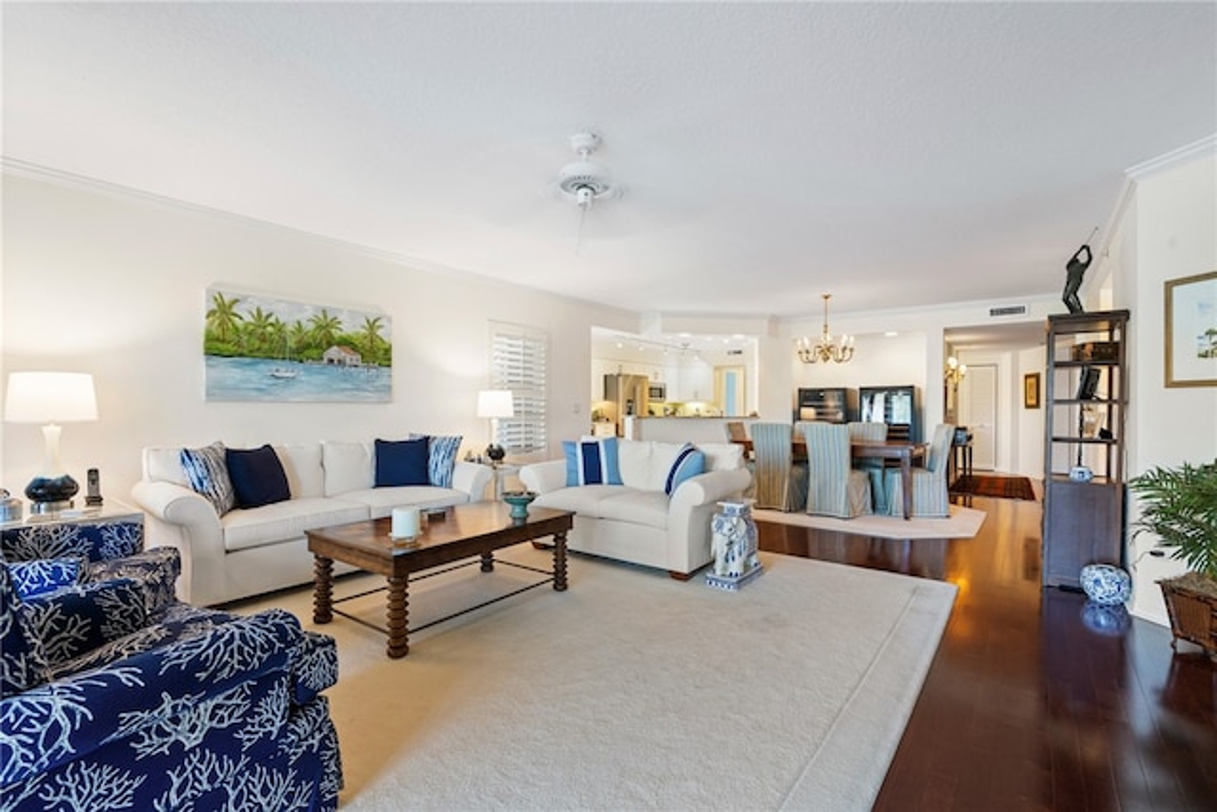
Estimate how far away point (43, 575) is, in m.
1.820
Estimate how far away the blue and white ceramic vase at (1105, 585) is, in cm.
335.7
